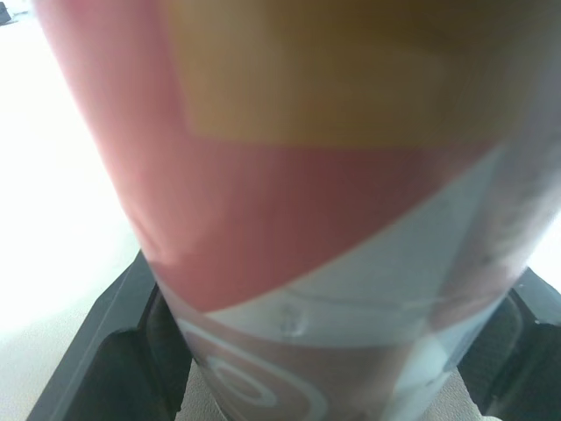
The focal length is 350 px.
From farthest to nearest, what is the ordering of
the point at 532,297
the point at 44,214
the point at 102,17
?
1. the point at 44,214
2. the point at 532,297
3. the point at 102,17

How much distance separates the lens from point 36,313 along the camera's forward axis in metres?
0.099

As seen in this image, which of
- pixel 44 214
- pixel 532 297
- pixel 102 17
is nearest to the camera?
pixel 102 17

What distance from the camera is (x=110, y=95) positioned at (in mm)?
44

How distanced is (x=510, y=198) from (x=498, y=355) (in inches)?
1.30

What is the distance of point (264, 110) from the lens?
3.9 centimetres

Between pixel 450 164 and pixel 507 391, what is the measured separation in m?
0.047

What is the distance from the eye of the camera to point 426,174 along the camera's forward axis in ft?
0.138

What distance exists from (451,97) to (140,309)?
5.8 cm

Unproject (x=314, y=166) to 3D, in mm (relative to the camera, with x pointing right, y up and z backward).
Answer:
(4, 5, -41)

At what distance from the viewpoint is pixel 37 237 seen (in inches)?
4.84

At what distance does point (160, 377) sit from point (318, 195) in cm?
4.7

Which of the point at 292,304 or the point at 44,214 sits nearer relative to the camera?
the point at 292,304

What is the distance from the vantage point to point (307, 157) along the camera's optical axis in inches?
1.61

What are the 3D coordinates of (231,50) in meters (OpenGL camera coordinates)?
(-0.005, 0.017, -0.037)

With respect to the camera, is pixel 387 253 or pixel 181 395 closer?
pixel 387 253

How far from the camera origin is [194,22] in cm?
3.6

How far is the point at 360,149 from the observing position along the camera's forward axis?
4.0 centimetres

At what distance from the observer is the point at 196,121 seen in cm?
4.1

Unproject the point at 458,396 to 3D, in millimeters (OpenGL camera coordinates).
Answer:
(40, -43, -78)

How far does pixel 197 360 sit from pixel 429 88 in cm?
6.0

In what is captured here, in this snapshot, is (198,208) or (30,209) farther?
(30,209)

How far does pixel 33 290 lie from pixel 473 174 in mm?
121
